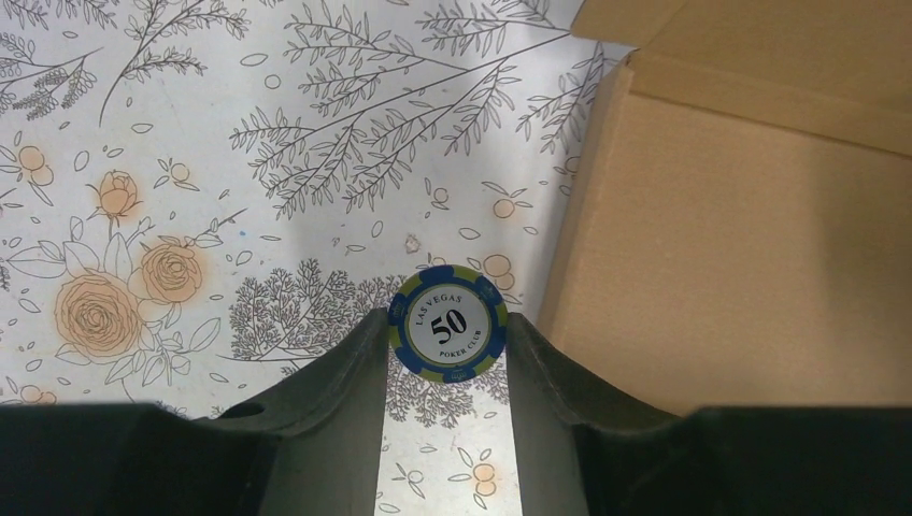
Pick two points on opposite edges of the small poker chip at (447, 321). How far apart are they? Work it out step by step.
True span ≈ 3.9 cm
Edge pixels: (447, 266), (447, 382)
Apparent span = 382 - 266 = 116 px
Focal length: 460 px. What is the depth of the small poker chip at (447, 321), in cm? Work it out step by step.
Depth = focal length × true span / apparent span = 460 × 3.9 / 116 = 15.5 cm
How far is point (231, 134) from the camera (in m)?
0.191
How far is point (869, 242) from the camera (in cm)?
18.9
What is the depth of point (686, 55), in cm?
14.6
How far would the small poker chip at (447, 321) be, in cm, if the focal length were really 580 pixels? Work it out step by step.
Depth = focal length × true span / apparent span = 580 × 3.9 / 116 = 19.5 cm
